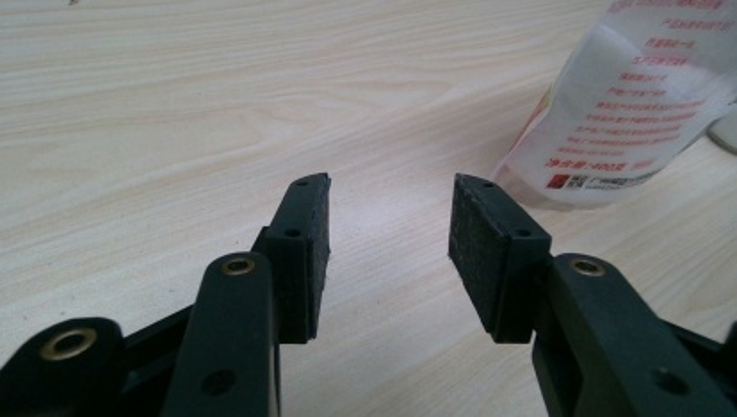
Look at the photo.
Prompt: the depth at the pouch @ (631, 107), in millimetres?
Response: Roughly 136 millimetres from the viewpoint.

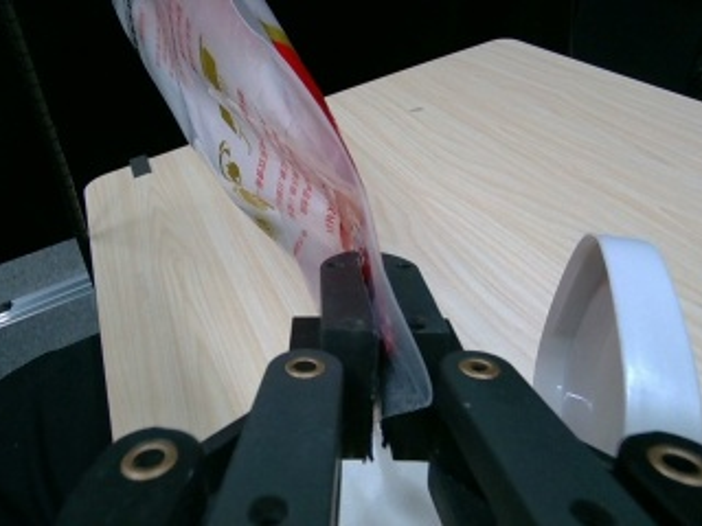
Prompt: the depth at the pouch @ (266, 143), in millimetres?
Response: Roughly 149 millimetres from the viewpoint.

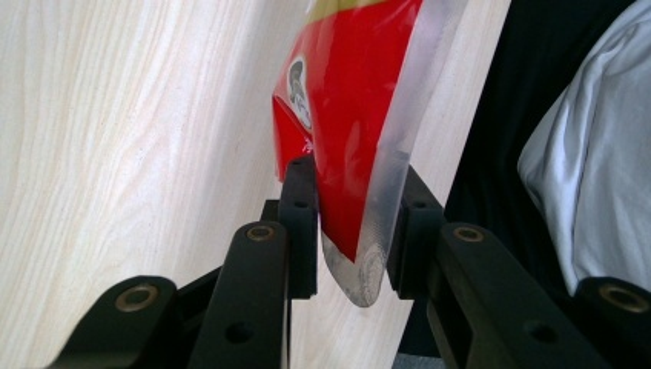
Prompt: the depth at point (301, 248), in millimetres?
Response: Roughly 85 millimetres from the viewpoint.

